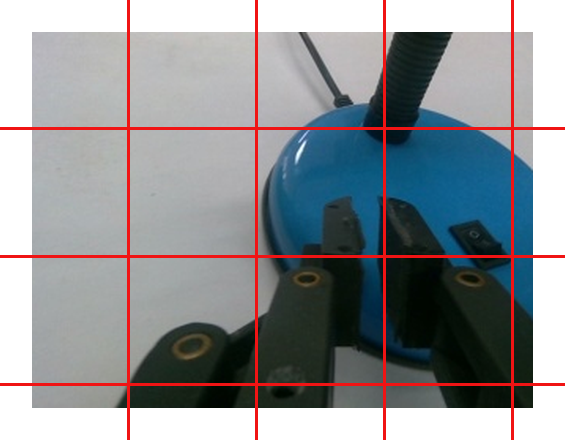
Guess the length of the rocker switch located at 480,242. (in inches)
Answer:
0.8
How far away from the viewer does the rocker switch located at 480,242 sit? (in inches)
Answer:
5.0
